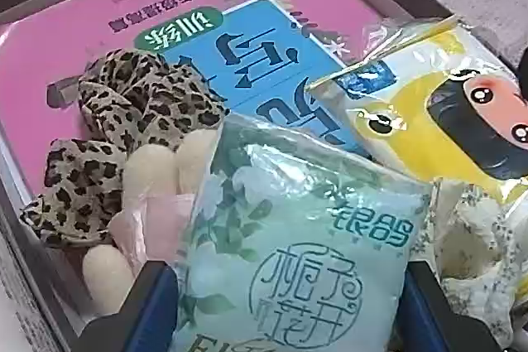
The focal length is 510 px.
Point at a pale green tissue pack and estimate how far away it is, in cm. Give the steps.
Location: (299, 239)
Endpoints: (178, 271), (390, 332)
Size in the image = sqrt((390 - 178)^2 + (332 - 271)^2) = 221 px
Real size: about 5.0 cm
Depth = focal length * real size / size in the image = 510 * 5.0 / 221 = 11.5 cm
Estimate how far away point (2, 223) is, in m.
0.159
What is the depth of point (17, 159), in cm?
20.7
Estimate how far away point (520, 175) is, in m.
0.159
